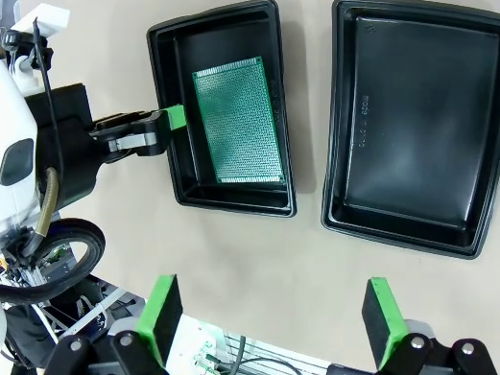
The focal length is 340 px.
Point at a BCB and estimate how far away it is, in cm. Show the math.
Position in the image: (240, 123)
Edges: (226, 64), (250, 182)
Apparent span = √((250 - 226)² + (182 - 64)²) = 120 px
Real span ≈ 12.0 cm
Depth = focal length · real span / apparent span = 340 · 12.0 / 120 = 34.0 cm
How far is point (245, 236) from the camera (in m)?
0.387
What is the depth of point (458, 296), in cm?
29.4
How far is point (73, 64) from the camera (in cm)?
41.6
